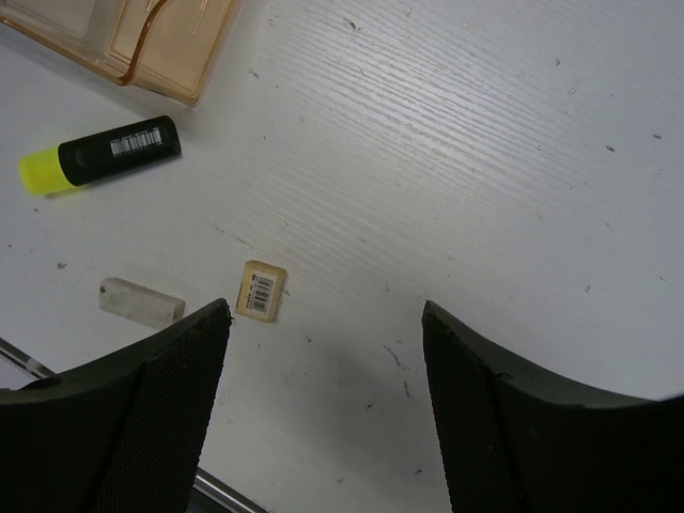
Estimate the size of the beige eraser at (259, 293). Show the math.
Actual size ≈ 3.3 cm
Edges: (253, 317), (267, 264)
Size in pixels = √((267 - 253)² + (317 - 264)²) = 55 px
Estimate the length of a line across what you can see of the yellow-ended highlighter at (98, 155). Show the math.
Actual size ≈ 2.6 cm
Edges: (92, 135), (105, 177)
Size in pixels = √((105 - 92)² + (177 - 135)²) = 44 px
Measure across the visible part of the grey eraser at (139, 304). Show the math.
Actual size ≈ 2.2 cm
Edges: (134, 321), (145, 288)
Size in pixels = √((145 - 134)² + (321 - 288)²) = 35 px
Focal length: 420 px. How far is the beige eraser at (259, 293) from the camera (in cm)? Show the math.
Depth = focal length · actual size / size in pixels = 420 · 3.3 / 55 = 25.2 cm
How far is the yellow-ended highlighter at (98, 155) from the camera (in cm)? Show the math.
Depth = focal length · actual size / size in pixels = 420 · 2.6 / 44 = 24.8 cm
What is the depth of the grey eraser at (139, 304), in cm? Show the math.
Depth = focal length · actual size / size in pixels = 420 · 2.2 / 35 = 26.4 cm
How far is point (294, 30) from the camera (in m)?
0.23
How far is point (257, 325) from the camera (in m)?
0.26
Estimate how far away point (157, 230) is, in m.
0.27
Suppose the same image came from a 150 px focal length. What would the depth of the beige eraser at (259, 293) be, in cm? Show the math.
Depth = focal length · actual size / size in pixels = 150 · 3.3 / 55 = 9.0 cm
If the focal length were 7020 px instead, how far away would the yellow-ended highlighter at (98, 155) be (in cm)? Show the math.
Depth = focal length · actual size / size in pixels = 7020 · 2.6 / 44 = 414.8 cm
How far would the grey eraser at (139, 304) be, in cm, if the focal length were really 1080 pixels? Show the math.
Depth = focal length · actual size / size in pixels = 1080 · 2.2 / 35 = 67.9 cm
